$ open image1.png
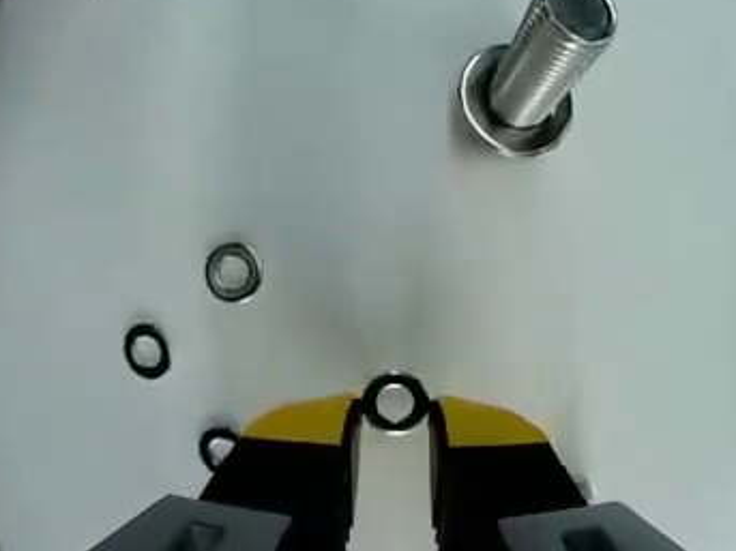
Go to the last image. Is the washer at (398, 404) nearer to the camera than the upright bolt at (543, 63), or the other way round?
The upright bolt
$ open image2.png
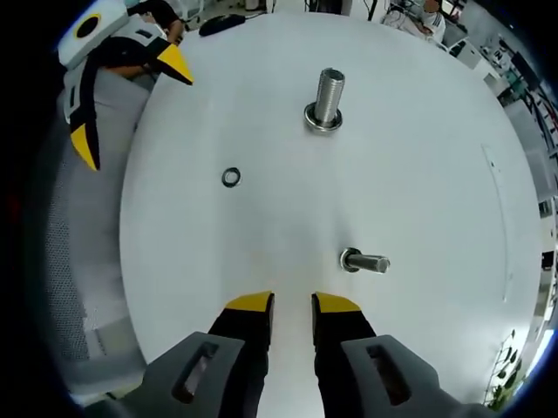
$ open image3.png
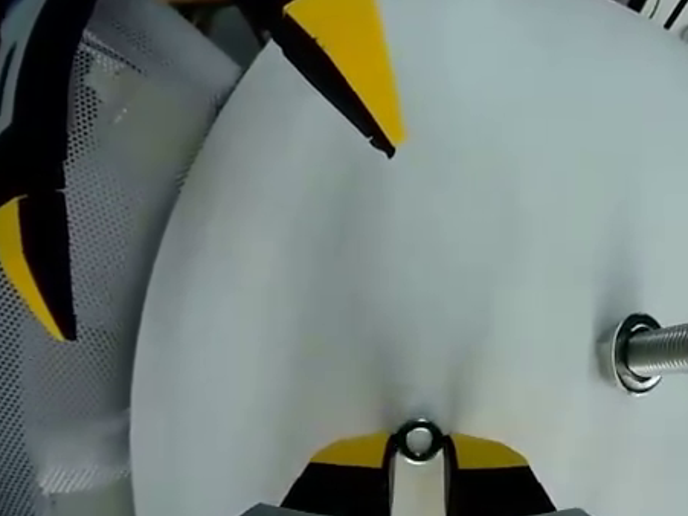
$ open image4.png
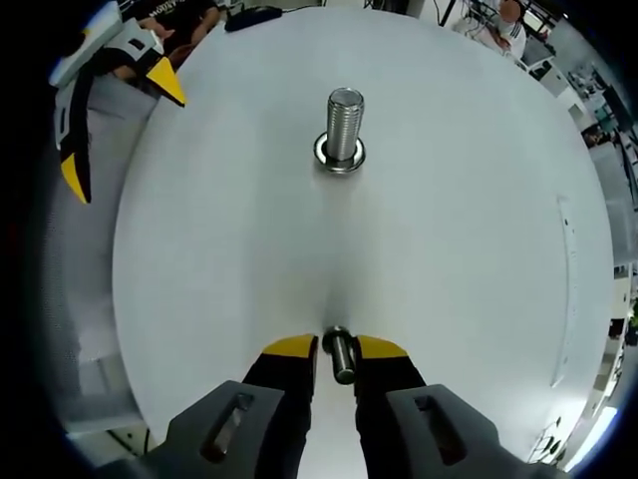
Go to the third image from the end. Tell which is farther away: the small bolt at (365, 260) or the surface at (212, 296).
The surface at (212, 296)
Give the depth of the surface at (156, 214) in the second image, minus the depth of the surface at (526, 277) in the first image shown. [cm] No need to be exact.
2 cm
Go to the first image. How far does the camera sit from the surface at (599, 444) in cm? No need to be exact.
13 cm
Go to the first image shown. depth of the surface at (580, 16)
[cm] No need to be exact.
7 cm
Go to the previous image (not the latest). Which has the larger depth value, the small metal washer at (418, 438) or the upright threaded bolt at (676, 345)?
The small metal washer
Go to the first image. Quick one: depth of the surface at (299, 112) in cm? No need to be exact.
14 cm
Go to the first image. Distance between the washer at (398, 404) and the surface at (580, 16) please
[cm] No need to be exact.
11 cm
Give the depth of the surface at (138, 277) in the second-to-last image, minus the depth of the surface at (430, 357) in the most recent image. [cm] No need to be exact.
3 cm
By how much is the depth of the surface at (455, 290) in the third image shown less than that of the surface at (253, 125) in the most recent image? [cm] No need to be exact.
3 cm
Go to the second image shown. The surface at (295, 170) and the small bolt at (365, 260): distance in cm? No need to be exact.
9 cm
